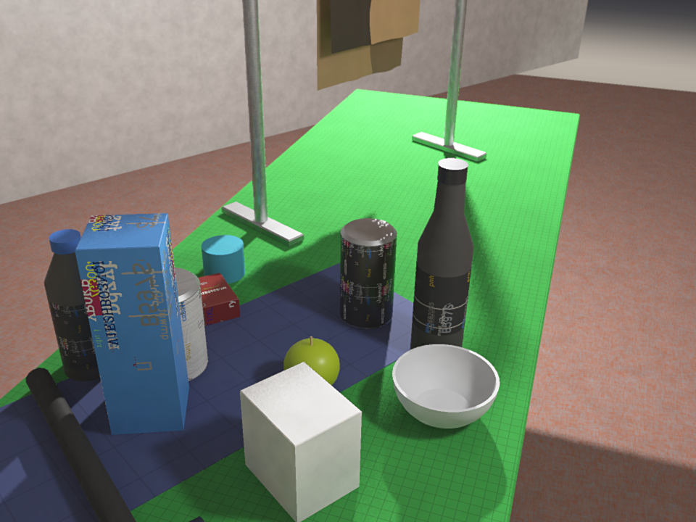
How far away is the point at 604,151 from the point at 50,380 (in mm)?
3453

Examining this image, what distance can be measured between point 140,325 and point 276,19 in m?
3.185

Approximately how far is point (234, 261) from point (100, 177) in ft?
8.445

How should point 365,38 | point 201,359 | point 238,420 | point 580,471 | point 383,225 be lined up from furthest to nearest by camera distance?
point 580,471, point 365,38, point 383,225, point 201,359, point 238,420

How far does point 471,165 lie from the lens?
133.3cm

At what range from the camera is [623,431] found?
6.240ft

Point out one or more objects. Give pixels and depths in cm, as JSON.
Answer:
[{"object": "cylinder", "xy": [224, 257], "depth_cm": 93.7}, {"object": "bottle", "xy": [444, 263], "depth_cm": 74.7}]

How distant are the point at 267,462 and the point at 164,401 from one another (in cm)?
13.0

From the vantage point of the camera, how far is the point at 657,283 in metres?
2.565

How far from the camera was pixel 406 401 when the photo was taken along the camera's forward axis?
69.8cm

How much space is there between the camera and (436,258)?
74.7cm

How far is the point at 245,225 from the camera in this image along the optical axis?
3.636 ft

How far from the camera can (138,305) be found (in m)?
0.636

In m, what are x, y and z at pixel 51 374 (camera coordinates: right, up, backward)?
(-0.326, -0.125, -0.788)

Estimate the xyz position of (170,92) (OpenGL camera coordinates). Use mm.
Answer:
(-833, 789, -3349)

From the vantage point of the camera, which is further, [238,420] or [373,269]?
[373,269]

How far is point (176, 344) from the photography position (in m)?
0.688

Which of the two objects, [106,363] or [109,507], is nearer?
[109,507]
